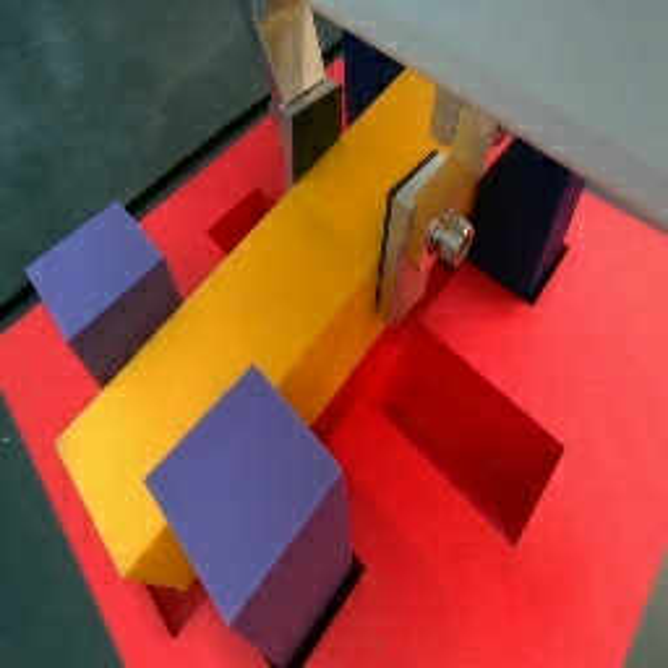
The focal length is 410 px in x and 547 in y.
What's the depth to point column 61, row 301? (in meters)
~0.110 meters
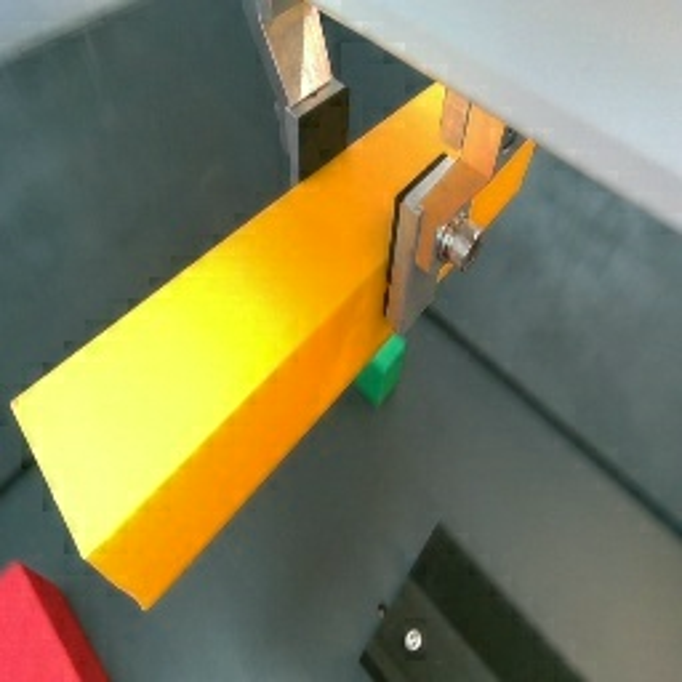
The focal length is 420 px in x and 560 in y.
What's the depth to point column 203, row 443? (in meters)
~0.101 meters
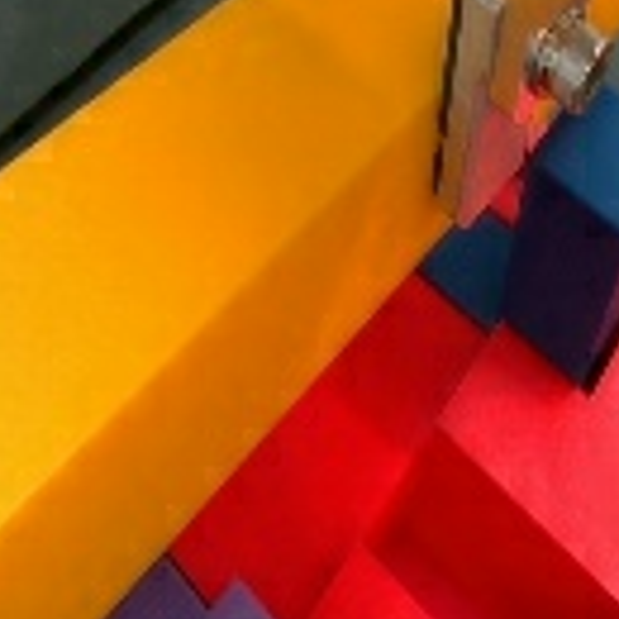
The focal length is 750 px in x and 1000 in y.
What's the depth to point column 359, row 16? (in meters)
~0.128 meters
